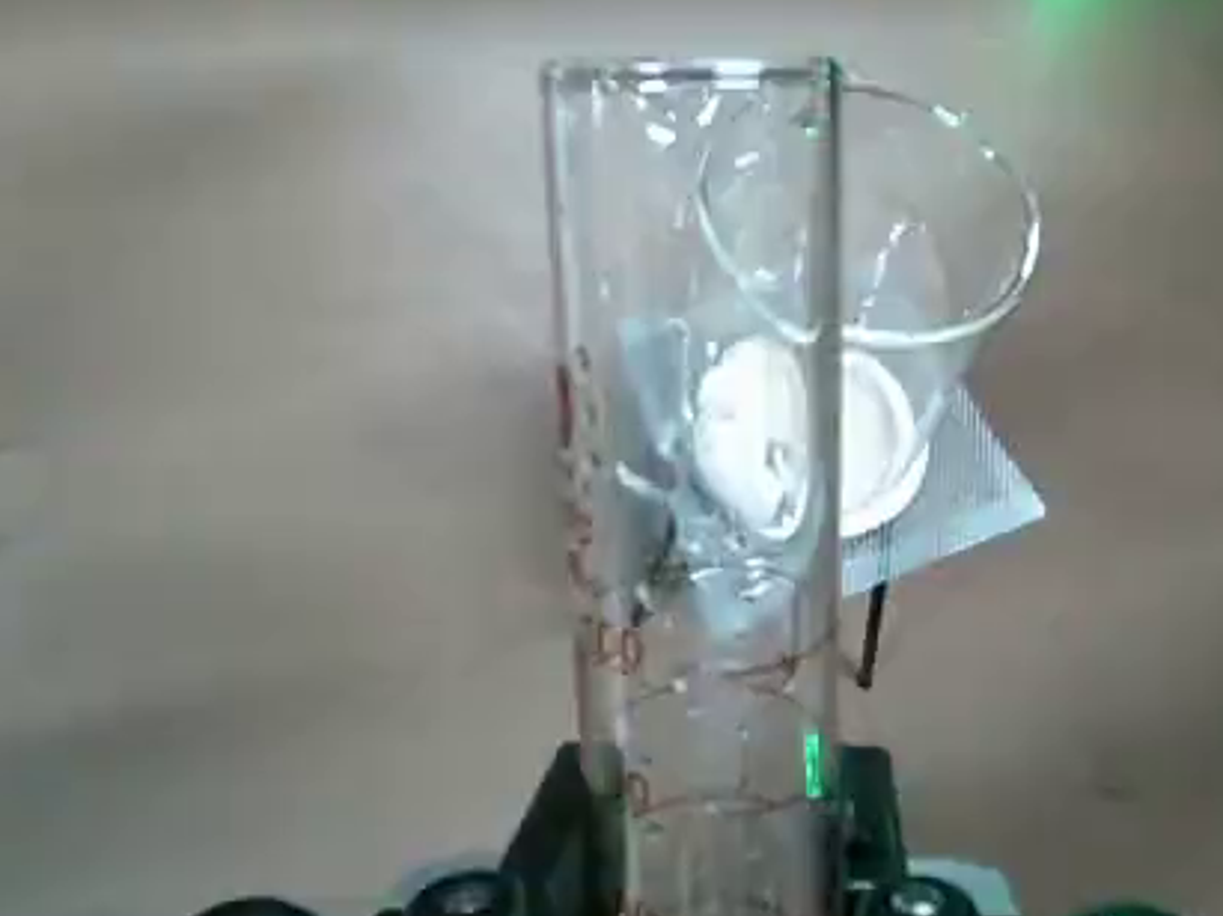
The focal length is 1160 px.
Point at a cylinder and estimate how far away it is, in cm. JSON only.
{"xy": [694, 168], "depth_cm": 11.4}
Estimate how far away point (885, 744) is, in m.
0.485
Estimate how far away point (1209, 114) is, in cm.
74.5
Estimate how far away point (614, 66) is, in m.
0.112
